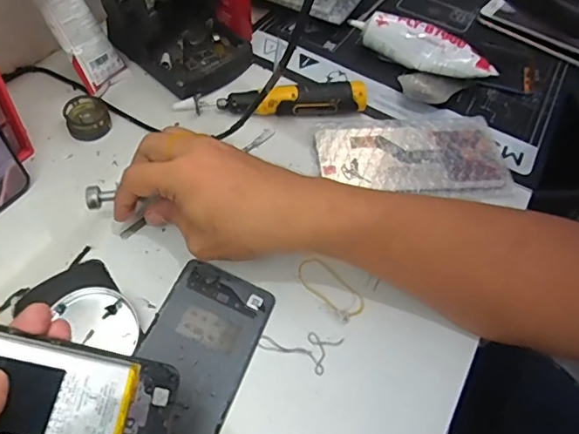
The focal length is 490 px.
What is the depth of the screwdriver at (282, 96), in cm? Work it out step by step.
Edges: (215, 103), (367, 96)
Physical size parallel to the image plane: about 14.9 cm
Size in the image = sqrt((367 - 215)^2 + (103 - 96)^2) = 152 px
Depth = focal length * physical size / size in the image = 490 * 14.9 / 152 = 48.0 cm
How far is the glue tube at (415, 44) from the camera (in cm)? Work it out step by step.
Edges: (349, 24), (486, 59)
Physical size parallel to the image plane: about 15.1 cm
Size in the image = sqrt((486 - 349)^2 + (59 - 24)^2) = 141 px
Depth = focal length * physical size / size in the image = 490 * 15.1 / 141 = 52.5 cm
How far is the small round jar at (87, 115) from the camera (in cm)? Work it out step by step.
Edges: (64, 118), (111, 118)
Physical size parallel to the image plane: about 4.4 cm
Size in the image = 111 - 64 = 47 px
Depth = focal length * physical size / size in the image = 490 * 4.4 / 47 = 45.9 cm
